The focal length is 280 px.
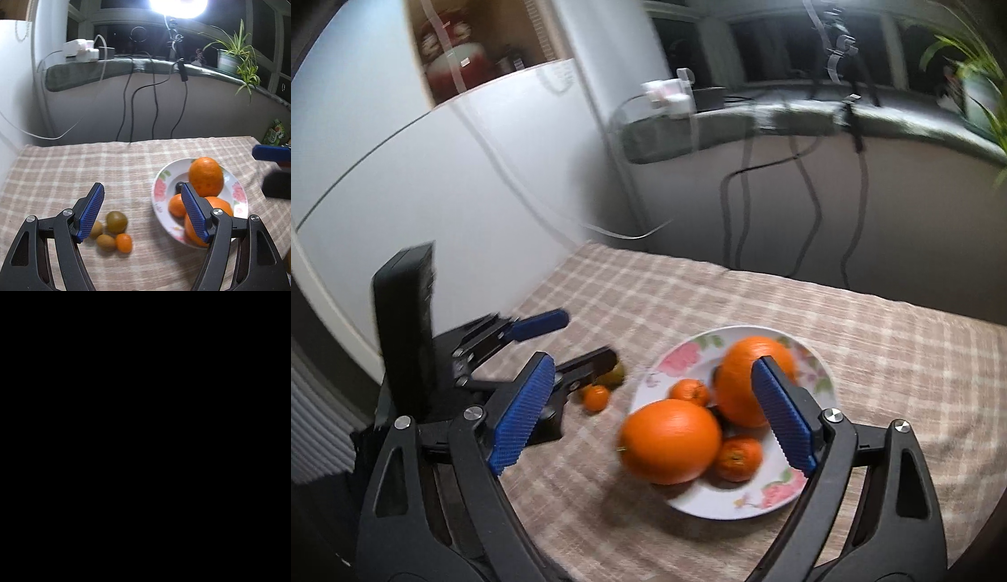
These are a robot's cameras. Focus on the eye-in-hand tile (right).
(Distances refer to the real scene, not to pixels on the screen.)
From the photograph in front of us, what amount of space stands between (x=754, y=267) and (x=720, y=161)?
0.22m

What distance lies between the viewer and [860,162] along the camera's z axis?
27.0cm

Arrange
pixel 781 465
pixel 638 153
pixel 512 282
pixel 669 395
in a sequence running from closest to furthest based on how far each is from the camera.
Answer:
pixel 781 465 → pixel 669 395 → pixel 512 282 → pixel 638 153

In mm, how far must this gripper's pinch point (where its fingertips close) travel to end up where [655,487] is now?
124

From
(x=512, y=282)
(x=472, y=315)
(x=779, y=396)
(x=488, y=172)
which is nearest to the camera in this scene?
(x=779, y=396)

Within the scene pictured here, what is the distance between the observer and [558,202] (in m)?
0.51

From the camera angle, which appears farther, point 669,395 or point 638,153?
point 638,153

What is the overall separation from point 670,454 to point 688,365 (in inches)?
4.55

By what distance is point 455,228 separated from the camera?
1.199ft

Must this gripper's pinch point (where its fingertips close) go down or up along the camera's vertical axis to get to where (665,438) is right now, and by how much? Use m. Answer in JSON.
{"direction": "down", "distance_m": 0.061}

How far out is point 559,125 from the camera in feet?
1.51

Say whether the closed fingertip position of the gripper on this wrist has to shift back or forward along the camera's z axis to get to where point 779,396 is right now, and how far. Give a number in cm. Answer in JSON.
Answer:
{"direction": "back", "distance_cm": 4.5}

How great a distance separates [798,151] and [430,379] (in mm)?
463

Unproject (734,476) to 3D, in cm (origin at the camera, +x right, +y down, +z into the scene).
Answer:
(6.1, 14.3, 15.8)

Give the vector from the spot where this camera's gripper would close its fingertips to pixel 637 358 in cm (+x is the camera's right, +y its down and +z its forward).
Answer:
(-1.8, 5.1, 18.1)

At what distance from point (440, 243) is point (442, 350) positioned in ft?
0.97

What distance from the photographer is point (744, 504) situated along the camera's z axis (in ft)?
0.46

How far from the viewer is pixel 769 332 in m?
0.24

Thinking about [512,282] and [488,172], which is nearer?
[488,172]

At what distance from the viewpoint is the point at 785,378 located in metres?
0.09

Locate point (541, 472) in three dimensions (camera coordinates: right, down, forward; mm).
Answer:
(-115, 198, 219)

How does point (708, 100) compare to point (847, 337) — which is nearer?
point (847, 337)

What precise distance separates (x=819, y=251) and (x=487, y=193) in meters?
0.57

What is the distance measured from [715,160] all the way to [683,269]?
19.8 centimetres

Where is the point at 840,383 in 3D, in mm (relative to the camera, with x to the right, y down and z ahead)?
(179, 96, 203)

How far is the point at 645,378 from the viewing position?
247mm

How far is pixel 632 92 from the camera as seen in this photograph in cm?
55.4
